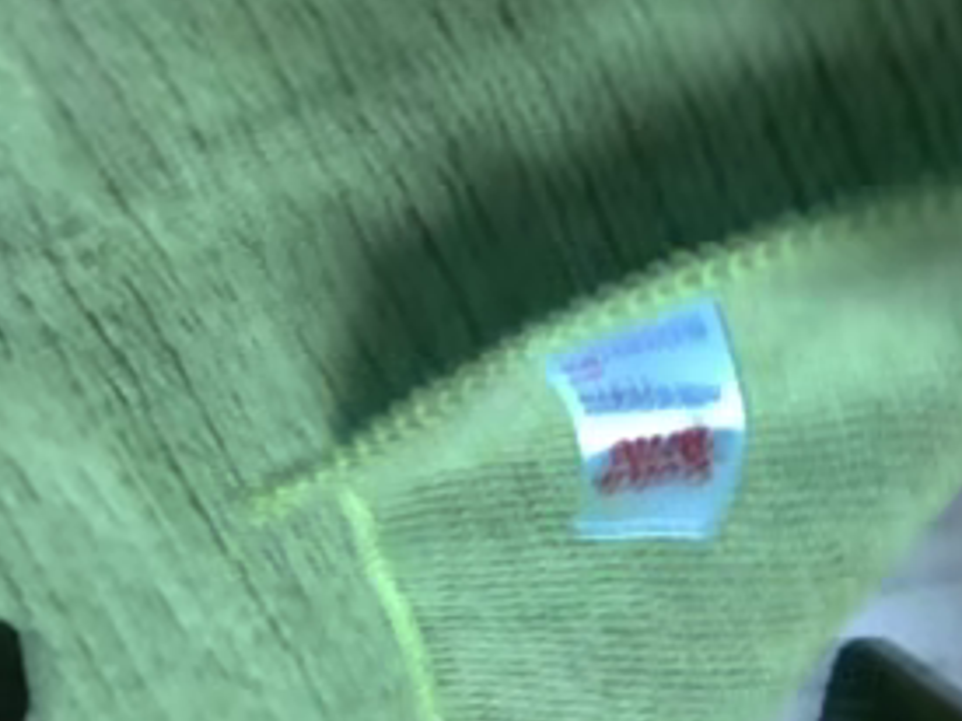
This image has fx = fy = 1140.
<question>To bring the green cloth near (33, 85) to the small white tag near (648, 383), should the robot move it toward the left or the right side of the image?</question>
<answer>right</answer>
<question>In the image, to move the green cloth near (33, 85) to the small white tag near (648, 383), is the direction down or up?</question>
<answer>down</answer>
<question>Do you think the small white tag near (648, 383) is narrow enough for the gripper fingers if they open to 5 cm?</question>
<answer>yep</answer>
